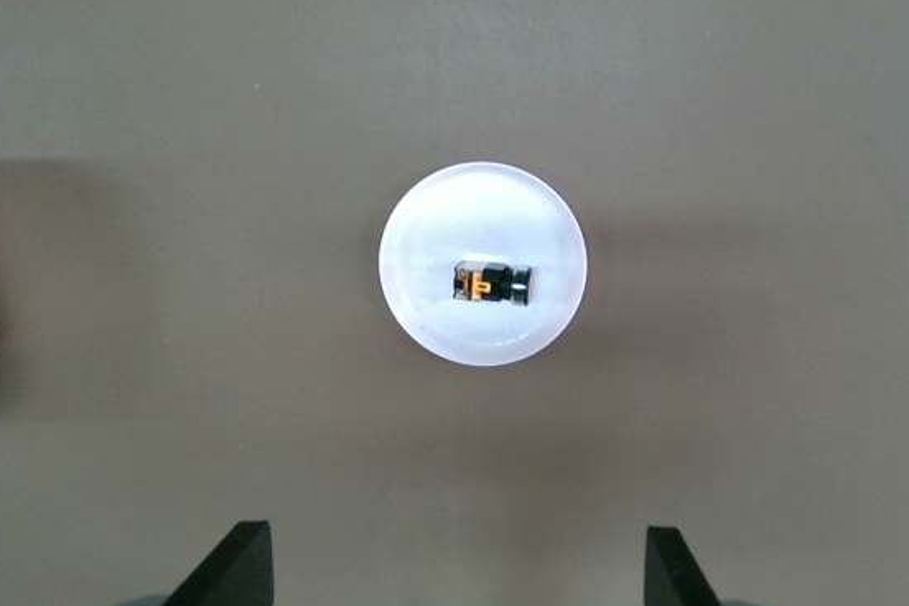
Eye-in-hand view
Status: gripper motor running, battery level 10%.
**will need to grip the object at (422, 326), how wide is it**
Somewhere near 18.6 centimetres.

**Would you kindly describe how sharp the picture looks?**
Slightly soft and grainy

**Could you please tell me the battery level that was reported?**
The reported battery level is 10%.

**The orange switch at (489, 284) is how far from the camera?**
Depth: 54.8 centimetres.

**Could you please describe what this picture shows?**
A small black and orange component with a clear section sits on a round white plate on a plain grey-brown surface, with two dark gripper fingers at the bottom edge.

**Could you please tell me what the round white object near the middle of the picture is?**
A white plate

